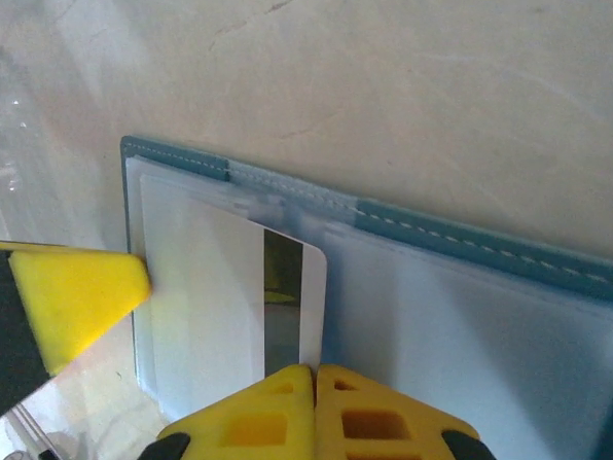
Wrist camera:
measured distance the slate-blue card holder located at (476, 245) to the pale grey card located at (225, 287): 7.2 cm
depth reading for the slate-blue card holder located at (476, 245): 7.2 cm
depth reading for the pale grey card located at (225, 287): 11.8 cm
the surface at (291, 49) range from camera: 8.8 cm
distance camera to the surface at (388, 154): 8.0 cm
